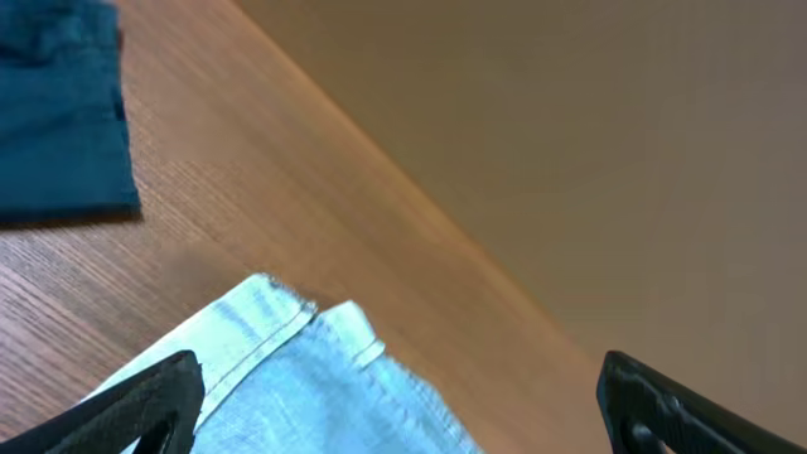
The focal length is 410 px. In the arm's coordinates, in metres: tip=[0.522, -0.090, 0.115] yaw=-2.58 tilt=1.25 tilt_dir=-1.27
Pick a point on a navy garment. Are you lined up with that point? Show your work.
Navy garment: pixel (66, 164)
Going straight down, the gripper lands: below the picture
Gap right in the picture: about -0.105 m
Gap up in the picture: about 0.106 m
Picture right, in the arm's axes = (cos(yaw), sin(yaw)) = (cos(-2.58), sin(-2.58)) = (-0.846, -0.533)
Picture up, in the arm's axes = (-sin(yaw), cos(yaw)) = (0.533, -0.846)
Move = gap right * picture right + gap up * picture up = -0.105 * (-0.846, -0.533) + 0.106 * (0.533, -0.846) = (0.145, -0.034) m
Goal = tip + move = (0.522, -0.090) + (0.145, -0.034) = (0.667, -0.124) m
Distance to move = sqrt(0.145^2 + (-0.034)^2) = 0.149 m
Lined up (within 0.02 m)? 0.149 >= 0.02, so no
